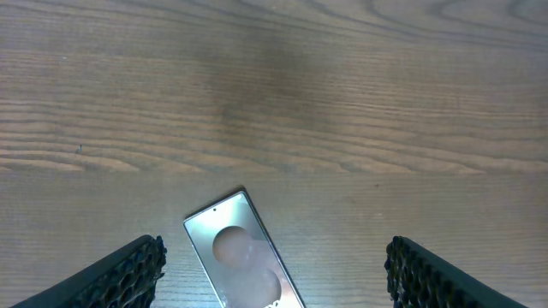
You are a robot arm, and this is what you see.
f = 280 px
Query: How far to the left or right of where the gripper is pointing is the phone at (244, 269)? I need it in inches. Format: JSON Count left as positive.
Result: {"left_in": 1.4}
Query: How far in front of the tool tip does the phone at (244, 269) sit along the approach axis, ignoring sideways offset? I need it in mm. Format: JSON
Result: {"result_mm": 154}
